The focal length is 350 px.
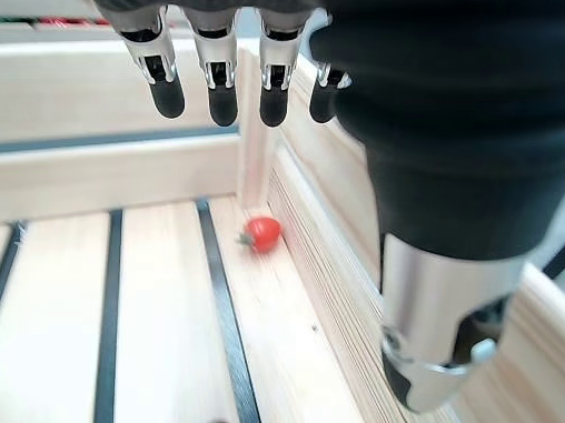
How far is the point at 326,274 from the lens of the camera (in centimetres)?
24.1

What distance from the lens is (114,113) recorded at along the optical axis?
0.905ft

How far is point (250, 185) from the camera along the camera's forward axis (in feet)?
1.06

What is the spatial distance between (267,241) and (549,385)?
0.21 m

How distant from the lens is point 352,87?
0.06 meters

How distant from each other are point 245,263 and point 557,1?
0.26 meters

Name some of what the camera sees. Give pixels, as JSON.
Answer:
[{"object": "small red tomato", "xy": [260, 234]}]

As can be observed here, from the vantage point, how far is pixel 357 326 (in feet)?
0.68

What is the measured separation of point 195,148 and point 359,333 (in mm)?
203

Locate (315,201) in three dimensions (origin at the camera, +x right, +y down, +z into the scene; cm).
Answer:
(2.3, -0.7, 24.9)

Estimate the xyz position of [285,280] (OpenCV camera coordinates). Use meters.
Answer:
(0.002, 0.056, 0.279)

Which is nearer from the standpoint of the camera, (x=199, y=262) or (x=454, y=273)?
(x=454, y=273)

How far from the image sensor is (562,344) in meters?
0.10

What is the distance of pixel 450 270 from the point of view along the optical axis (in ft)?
0.20

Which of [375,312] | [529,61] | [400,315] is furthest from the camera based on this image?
[375,312]

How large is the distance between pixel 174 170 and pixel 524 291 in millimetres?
272

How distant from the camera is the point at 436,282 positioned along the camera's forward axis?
2.54 inches
